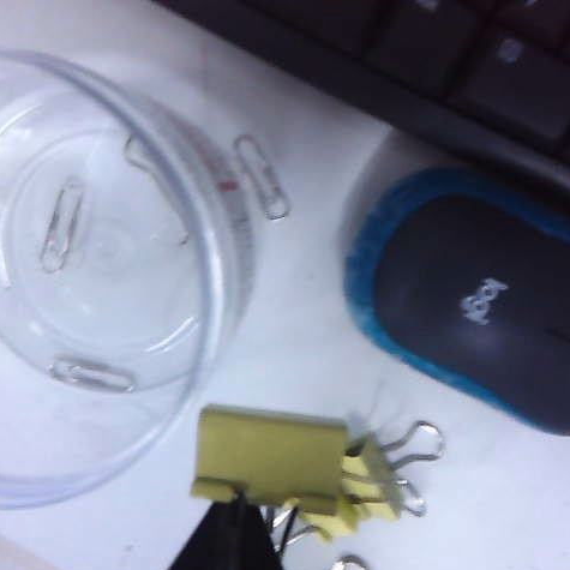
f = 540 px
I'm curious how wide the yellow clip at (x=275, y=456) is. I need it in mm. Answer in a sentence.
It's about 15 mm across.
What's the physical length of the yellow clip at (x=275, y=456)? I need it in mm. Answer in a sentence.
I'd guess 25 mm.
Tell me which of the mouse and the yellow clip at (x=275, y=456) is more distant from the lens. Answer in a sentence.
The mouse lies farther out.
